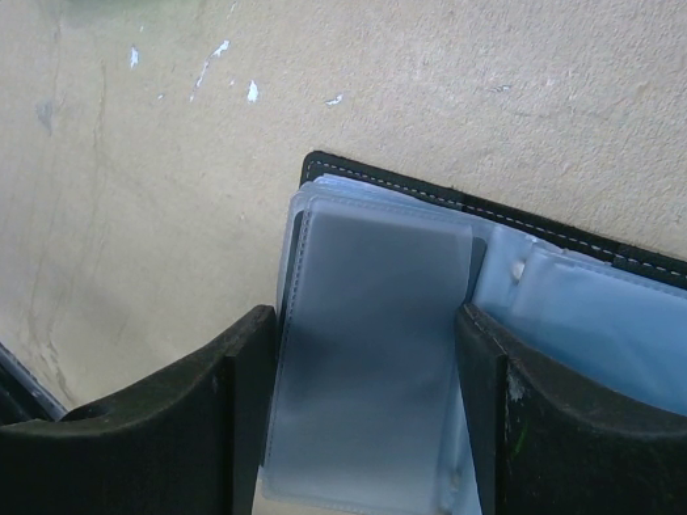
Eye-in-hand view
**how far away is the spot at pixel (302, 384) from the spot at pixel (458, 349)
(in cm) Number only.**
4.5

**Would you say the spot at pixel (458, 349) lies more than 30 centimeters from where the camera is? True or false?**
false

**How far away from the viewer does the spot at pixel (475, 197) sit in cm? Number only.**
14.3

